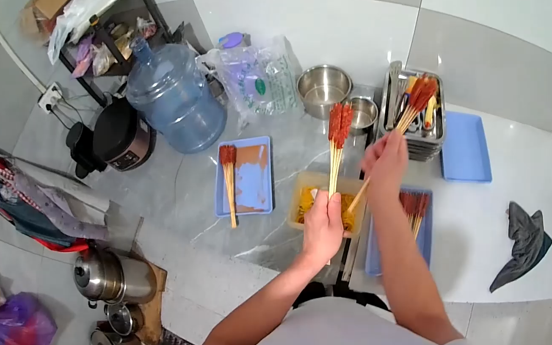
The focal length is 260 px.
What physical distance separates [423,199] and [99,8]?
1278mm

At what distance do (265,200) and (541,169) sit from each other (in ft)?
3.406

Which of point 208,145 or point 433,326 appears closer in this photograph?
point 433,326

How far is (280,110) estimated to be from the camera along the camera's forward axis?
0.872 m

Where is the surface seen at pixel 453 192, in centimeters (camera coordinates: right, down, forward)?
(55.7, 7.6, 69.2)

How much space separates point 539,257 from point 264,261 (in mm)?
984

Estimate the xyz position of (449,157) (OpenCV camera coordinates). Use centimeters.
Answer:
(57.9, -4.1, 73.9)

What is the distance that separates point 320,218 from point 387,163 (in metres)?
0.147

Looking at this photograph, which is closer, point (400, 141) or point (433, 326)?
point (433, 326)

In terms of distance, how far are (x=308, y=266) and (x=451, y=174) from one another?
606 mm

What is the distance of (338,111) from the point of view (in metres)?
0.440

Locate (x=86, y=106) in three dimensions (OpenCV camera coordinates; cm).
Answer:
(-118.1, -35.3, 124.2)

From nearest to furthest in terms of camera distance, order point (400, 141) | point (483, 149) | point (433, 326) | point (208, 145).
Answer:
point (433, 326) < point (400, 141) < point (483, 149) < point (208, 145)

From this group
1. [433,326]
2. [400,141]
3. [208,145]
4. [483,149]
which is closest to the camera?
[433,326]

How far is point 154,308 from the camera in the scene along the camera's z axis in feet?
5.095

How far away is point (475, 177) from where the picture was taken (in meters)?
0.688

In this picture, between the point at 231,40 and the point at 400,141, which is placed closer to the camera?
the point at 400,141

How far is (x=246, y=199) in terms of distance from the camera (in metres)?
0.886

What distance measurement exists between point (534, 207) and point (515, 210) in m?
0.119

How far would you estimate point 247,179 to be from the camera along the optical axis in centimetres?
90.9

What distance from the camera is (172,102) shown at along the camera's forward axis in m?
0.970

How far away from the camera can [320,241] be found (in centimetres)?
42.4

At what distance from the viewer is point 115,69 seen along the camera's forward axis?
90.6 cm
